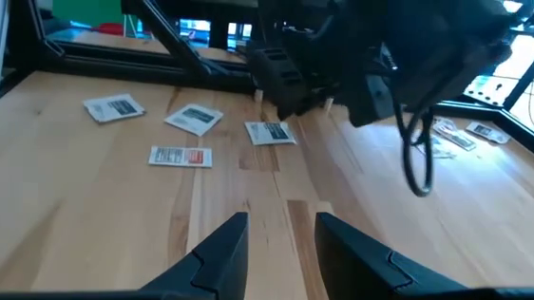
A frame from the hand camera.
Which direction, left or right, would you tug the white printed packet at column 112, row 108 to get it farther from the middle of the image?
left
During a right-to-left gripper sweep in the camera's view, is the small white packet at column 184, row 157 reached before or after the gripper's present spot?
after
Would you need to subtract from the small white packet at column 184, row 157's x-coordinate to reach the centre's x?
no
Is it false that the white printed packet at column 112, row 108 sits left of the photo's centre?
no
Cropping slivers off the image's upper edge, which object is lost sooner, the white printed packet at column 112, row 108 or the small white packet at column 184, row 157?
the white printed packet
